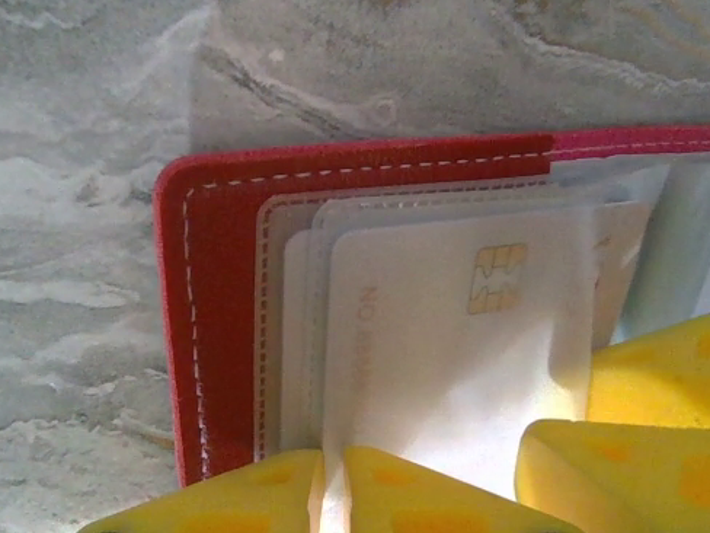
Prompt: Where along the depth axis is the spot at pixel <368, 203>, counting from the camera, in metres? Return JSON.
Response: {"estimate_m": 0.077}

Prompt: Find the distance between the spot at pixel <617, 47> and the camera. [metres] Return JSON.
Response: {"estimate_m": 0.091}

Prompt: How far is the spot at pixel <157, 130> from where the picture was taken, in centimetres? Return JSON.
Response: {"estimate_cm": 6.8}

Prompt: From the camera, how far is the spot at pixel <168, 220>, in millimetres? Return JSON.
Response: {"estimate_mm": 68}

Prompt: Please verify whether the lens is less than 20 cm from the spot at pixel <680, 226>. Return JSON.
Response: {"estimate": true}

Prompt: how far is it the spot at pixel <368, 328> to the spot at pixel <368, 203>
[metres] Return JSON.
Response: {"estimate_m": 0.019}

